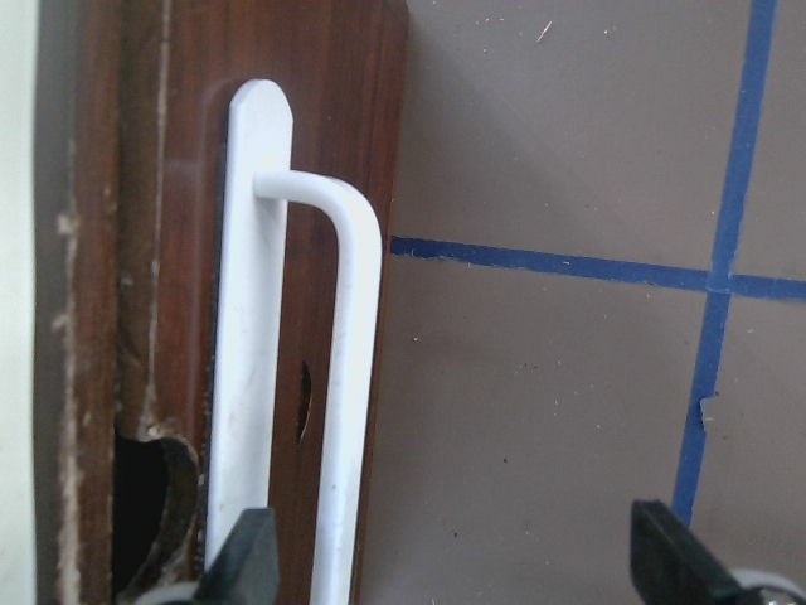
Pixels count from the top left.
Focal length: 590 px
Question: How should the TCP move, along its own three axes, to reach the white handle seen at (261, 182)? Reply in plain English.
Answer: For the tool tip to get to the white handle seen at (261, 182), move it 4.7 centimeters to the left, 8.9 centimeters up and 1.1 centimeters back.

